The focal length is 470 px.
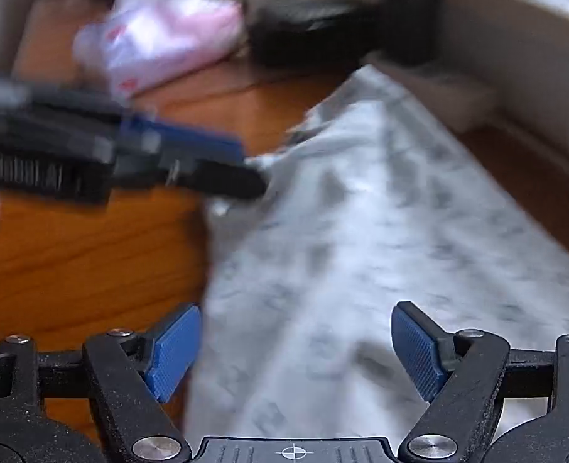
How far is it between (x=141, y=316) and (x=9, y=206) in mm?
150

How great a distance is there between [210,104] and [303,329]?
0.802 feet

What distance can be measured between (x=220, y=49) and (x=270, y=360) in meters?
0.343

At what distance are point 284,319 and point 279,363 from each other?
0.89 inches

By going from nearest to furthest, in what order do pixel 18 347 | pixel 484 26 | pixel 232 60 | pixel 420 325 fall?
pixel 18 347
pixel 420 325
pixel 484 26
pixel 232 60

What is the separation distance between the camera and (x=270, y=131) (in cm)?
34.5

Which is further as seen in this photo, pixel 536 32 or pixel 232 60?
pixel 232 60

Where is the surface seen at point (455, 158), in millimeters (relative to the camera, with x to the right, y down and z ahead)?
(105, -44, 273)

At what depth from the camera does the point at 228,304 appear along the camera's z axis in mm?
212

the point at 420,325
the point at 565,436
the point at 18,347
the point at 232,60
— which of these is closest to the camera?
the point at 565,436

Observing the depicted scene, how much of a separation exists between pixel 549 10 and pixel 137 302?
307 millimetres

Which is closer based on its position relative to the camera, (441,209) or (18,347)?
(18,347)

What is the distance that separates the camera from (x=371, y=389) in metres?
0.175

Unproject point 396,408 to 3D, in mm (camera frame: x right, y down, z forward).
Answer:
(43, 69, 170)

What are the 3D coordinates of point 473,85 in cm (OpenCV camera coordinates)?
(15.1, -11.6, 34.3)

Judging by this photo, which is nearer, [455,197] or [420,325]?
[420,325]

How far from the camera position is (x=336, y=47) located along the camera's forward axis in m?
0.421

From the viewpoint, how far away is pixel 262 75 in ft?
1.377

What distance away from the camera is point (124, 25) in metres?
0.372

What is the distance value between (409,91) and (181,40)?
21.2cm

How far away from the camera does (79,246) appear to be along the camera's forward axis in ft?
0.835

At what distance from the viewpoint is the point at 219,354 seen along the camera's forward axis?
19.4 centimetres

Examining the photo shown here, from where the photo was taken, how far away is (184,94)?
395mm
